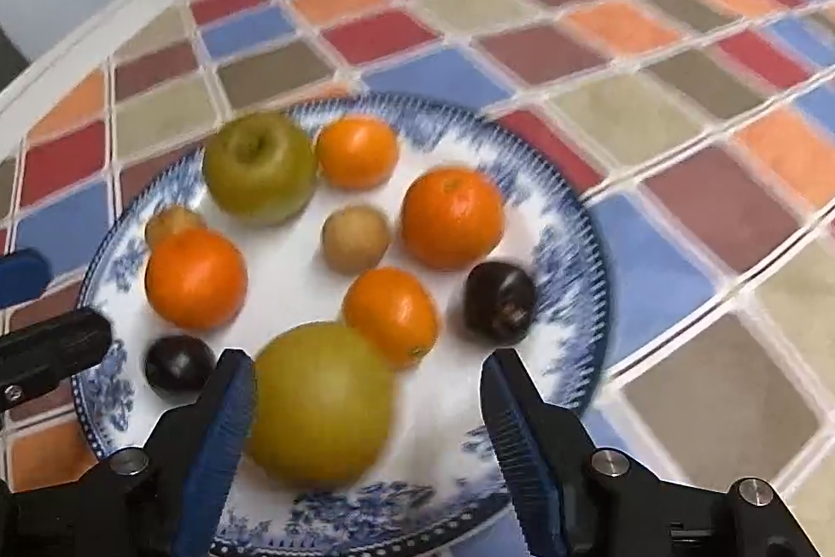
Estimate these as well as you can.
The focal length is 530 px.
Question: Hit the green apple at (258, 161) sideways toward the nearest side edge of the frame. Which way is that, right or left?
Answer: left

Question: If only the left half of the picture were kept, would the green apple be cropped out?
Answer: no

